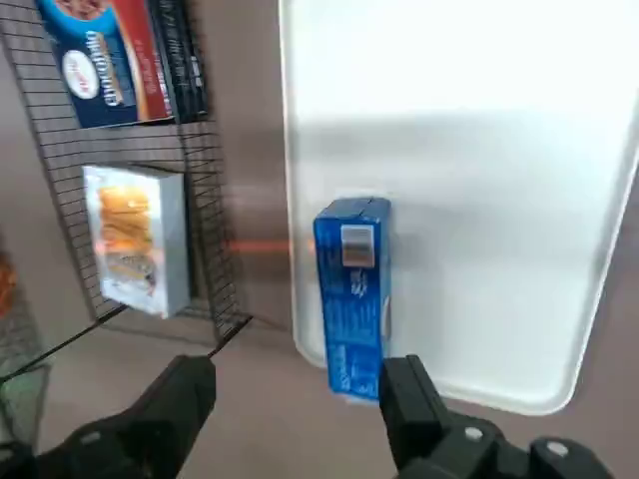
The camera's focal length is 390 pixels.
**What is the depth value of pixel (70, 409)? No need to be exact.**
68 cm.

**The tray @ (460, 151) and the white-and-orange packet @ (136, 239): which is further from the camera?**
The white-and-orange packet.

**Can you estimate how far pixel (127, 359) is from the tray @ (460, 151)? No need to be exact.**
53 cm.

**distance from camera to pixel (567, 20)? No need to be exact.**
26 cm.

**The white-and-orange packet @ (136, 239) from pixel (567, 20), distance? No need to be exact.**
41 cm.

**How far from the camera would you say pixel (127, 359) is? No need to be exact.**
57 cm.

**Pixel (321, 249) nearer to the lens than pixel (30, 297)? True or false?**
True.

